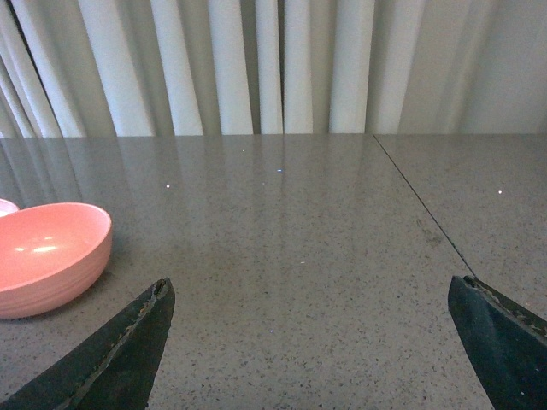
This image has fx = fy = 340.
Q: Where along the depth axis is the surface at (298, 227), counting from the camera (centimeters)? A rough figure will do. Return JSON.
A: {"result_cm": 41}
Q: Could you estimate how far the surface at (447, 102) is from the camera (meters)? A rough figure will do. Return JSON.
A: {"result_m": 0.71}
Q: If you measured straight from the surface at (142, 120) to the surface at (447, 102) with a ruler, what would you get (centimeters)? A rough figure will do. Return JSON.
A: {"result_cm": 64}
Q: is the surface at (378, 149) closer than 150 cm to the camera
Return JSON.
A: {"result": true}
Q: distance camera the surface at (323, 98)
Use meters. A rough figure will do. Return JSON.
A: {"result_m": 0.71}
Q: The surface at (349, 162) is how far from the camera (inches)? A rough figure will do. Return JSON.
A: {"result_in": 23}
